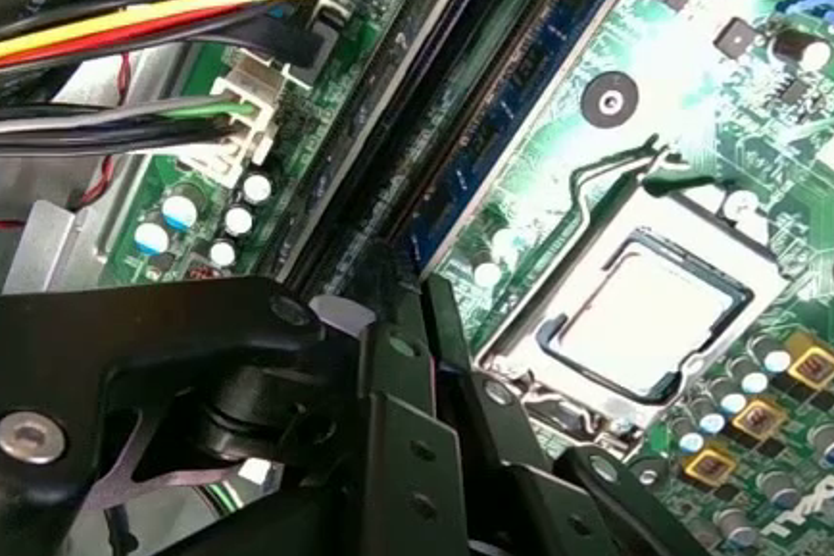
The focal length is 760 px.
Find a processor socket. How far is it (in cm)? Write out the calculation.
Location: (662, 287)
Edges: (557, 391), (720, 217)
Span in pixels = sqrt((720 - 557)^2 + (391 - 217)^2) = 238 px
Physical span: about 5.5 cm
Distance = focal length * physical span / span in pixels = 760 * 5.5 / 238 = 17.6 cm
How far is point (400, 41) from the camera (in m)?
0.14
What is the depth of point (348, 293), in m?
0.18
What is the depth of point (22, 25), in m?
0.11
